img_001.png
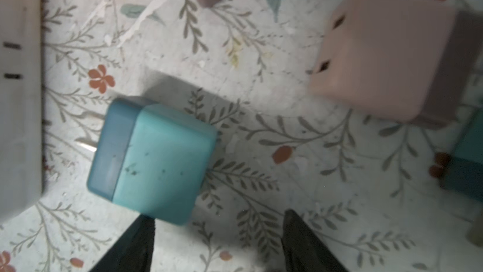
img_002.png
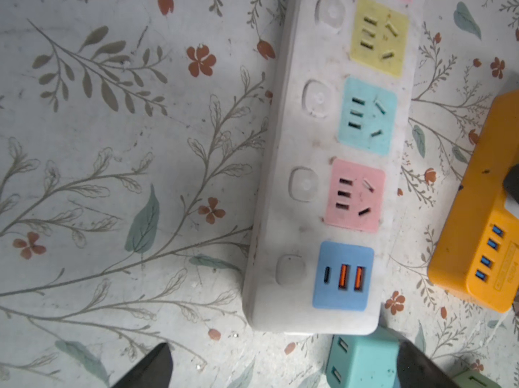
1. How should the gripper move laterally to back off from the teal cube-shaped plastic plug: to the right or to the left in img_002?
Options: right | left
left
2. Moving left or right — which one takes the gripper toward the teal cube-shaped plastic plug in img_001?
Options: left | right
left
